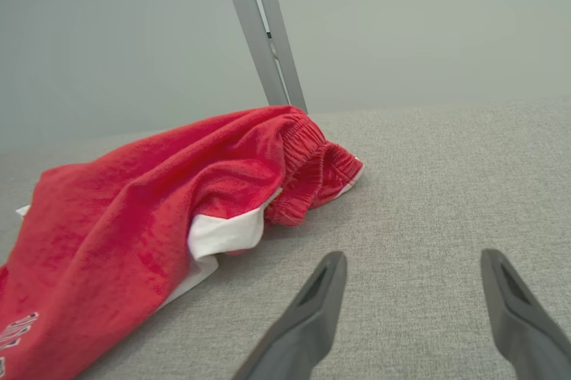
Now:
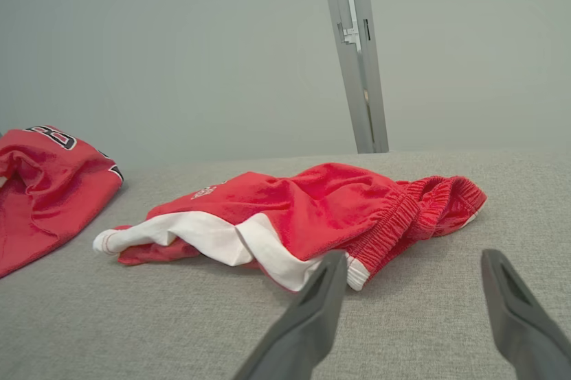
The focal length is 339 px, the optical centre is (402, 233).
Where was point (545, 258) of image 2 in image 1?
[418, 224]
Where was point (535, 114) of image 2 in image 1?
[458, 71]
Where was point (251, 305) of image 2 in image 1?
hidden
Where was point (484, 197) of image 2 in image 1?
[359, 164]
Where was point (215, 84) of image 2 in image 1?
[100, 49]
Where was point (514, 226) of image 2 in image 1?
[393, 191]
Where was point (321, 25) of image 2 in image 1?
out of view
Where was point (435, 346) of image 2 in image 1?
hidden
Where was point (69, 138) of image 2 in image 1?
out of view
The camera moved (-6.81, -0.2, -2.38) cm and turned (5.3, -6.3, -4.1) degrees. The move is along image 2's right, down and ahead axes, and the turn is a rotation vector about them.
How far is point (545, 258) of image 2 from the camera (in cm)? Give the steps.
In image 1: (418, 224)
Lens distortion: small
Corrected for the turn = (418, 224) rotated by (-5.3, 6.3, 4.1) degrees = (455, 258)
Disparity in x = 455 - 545 = -90 px
Pixels from centre = 455 - 402 = 53 px
Depth = (focal length · move right - pixels from centre · move ahead) / disparity = (339 · (-6.81) - 53 · (-2.38)) / (-90) = (-2308.59 - (-126.14)) / (-90) = -2182.45 / (-90) = 24.2 cm
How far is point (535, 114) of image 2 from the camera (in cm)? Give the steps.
In image 1: (458, 71)
Lens distortion: small
Corrected for the turn = (458, 71) rotated by (-5.3, 6.3, 4.1) degrees = (505, 110)
Disparity in x = 505 - 535 = -30 px
Pixels from centre = 505 - 402 = 103 px
Depth = (focal length · move right - pixels from centre · move ahead) / disparity = (339 · (-6.81) - 103 · (-2.38)) / (-30) = (-2308.59 - (-245.14)) / (-30) = -2063.45 / (-30) = 68.8 cm
